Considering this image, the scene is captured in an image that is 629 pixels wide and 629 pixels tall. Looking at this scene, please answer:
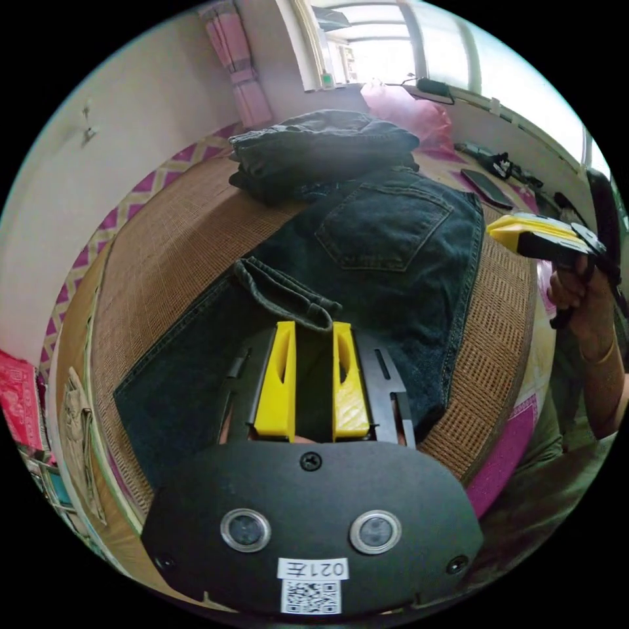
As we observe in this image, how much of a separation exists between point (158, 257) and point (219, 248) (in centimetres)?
29.2

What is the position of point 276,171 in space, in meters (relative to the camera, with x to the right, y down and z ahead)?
(-0.102, -0.357, 0.358)

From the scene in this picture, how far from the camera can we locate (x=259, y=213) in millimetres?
410

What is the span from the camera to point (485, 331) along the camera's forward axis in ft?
0.629

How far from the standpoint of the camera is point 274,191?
40.0 centimetres

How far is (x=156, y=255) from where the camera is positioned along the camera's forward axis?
452 mm

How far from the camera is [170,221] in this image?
557 mm

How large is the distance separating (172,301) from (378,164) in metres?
0.587

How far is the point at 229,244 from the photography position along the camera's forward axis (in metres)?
0.373

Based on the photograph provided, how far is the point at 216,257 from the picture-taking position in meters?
0.363

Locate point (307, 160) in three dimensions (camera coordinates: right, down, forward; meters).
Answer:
(-0.024, -0.368, 0.334)

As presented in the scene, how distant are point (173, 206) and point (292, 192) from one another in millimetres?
747

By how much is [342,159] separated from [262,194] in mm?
224

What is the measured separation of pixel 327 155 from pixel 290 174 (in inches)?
3.88

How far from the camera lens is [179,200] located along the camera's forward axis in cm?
66.3

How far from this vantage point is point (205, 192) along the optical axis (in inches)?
23.88

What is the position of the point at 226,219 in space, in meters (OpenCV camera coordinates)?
(-0.253, -0.276, 0.432)
